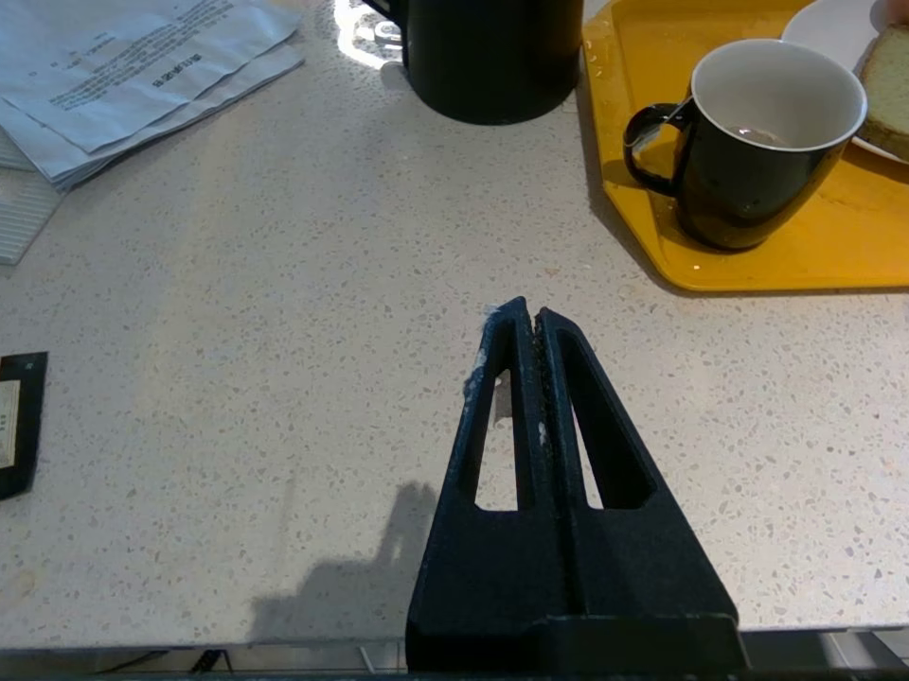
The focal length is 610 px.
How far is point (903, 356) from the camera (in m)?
0.348
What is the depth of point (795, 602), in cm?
28.7
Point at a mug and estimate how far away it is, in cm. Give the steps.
Pixel: (771, 116)
Edges: (693, 71), (809, 196)
Span in the image = √((809 - 693)² + (196 - 71)²) = 171 px
True span ≈ 9.3 cm
Depth = focal length × true span / span in the image = 610 × 9.3 / 171 = 33.2 cm
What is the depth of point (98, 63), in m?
0.491
